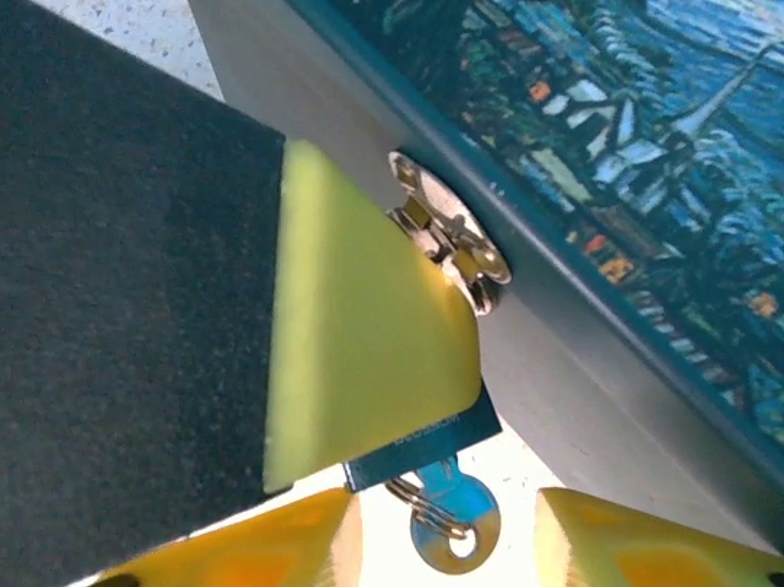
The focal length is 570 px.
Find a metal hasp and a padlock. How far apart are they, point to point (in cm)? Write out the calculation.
Metal hasp: pixel (445, 241), depth ≈ 8.4 cm
Padlock: pixel (420, 452), depth ≈ 8.0 cm
Gap across the image ≈ 3.0 cm
Depth gap = 8.4 − 8.0 = 0.4 cm
Distance = √(gap across the image² + depth gap²) = √(3.0² + 0.4²) = 3.0 cm
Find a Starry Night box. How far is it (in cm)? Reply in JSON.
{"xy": [699, 168], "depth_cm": 7.6}
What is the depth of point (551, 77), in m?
0.078
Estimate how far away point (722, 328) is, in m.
0.070
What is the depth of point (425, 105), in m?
0.075
